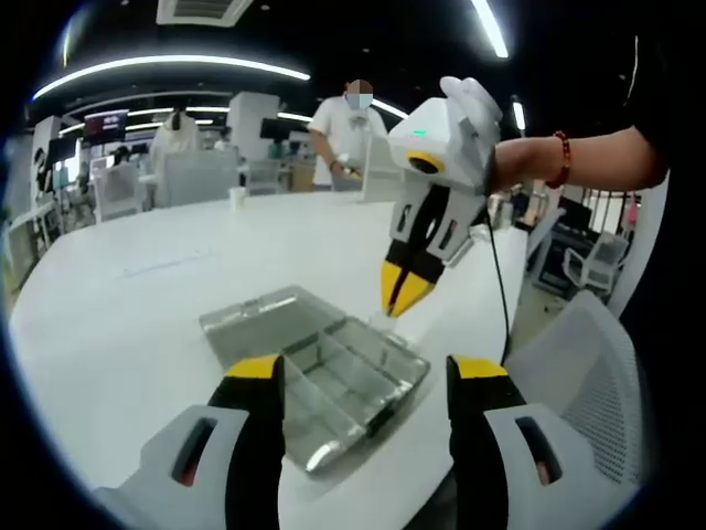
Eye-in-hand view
measured depth of point (x=543, y=263) (meters) ... 2.271
measured depth of point (x=349, y=116) (meters) ... 1.463
measured depth of point (x=525, y=244) (meters) ... 1.046
measured depth of point (x=423, y=87) (meters) ... 3.489
